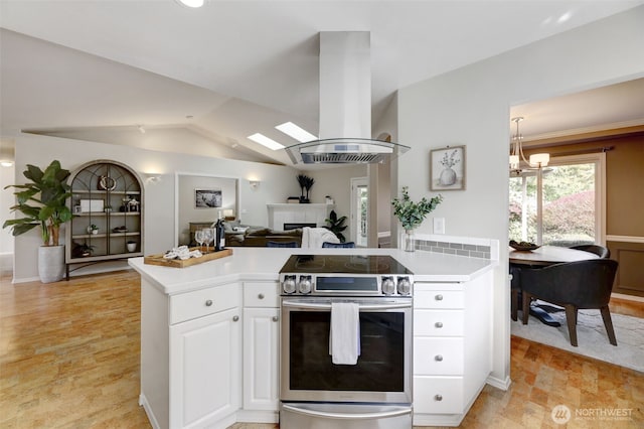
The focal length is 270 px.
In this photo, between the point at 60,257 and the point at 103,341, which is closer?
the point at 103,341

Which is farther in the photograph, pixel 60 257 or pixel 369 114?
pixel 60 257

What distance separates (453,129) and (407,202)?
0.70 metres

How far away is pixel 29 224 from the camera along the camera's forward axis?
4.47 meters

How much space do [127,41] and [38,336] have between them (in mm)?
2956

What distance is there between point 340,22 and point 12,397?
3.36 metres

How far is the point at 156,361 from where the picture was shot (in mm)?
1508

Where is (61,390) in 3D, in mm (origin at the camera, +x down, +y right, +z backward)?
(1255, -1859, -1924)

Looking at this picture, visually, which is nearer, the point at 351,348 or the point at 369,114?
the point at 351,348

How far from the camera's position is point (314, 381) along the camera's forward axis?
5.07 ft

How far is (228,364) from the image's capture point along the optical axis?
5.05 ft

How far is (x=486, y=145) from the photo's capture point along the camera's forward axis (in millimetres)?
2061

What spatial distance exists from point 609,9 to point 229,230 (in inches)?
250

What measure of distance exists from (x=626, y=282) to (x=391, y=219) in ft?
12.4

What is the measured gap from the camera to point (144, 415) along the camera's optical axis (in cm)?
171

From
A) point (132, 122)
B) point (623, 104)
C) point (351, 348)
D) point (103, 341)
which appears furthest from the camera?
point (132, 122)

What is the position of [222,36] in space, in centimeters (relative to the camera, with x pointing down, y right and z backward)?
(-125, -70, -190)

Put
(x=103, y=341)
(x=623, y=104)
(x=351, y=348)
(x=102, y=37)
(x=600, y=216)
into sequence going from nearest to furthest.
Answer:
(x=351, y=348), (x=102, y=37), (x=103, y=341), (x=623, y=104), (x=600, y=216)

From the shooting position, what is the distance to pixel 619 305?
3613 mm

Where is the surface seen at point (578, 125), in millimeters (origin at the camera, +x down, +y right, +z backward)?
(-1305, 3753, -3945)

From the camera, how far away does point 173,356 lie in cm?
135

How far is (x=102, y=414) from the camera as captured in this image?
1.71 metres

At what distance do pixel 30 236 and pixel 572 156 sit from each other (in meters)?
9.14
